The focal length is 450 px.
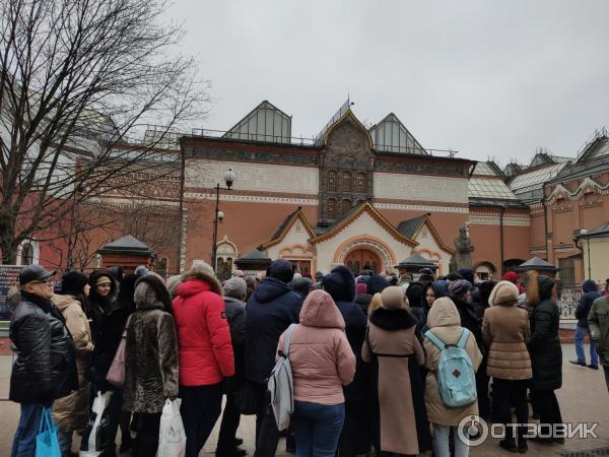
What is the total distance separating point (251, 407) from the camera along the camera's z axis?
4602 mm

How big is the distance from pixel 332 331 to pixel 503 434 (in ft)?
11.9

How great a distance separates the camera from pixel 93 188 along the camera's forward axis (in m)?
10.3

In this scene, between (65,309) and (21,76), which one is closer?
(65,309)

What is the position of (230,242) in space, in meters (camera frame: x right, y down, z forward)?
(-4.37, 0.81, 26.48)

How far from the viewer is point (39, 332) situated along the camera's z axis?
161 inches

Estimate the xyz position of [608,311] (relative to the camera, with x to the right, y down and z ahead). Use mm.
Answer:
(4269, 1162, 6270)

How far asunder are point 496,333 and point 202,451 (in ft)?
12.7

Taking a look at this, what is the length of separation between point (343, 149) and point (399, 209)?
5.44 meters

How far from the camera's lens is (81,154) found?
11.9 metres

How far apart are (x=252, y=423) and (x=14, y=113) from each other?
8.15 meters

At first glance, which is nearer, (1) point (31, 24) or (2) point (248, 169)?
(1) point (31, 24)

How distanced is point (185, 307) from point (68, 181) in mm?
8382

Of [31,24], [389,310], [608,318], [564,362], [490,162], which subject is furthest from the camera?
[490,162]

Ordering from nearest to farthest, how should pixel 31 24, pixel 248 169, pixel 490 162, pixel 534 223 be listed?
pixel 31 24
pixel 248 169
pixel 534 223
pixel 490 162

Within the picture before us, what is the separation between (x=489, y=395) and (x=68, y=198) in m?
9.25

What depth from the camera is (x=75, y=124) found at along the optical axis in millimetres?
10734

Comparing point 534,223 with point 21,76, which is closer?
point 21,76

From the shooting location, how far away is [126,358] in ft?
14.5

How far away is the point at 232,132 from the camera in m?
29.6

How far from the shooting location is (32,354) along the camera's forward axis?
406 cm

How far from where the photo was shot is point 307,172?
2831 cm

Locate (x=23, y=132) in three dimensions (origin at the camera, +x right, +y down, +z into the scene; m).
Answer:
(-5.97, -2.04, 9.50)
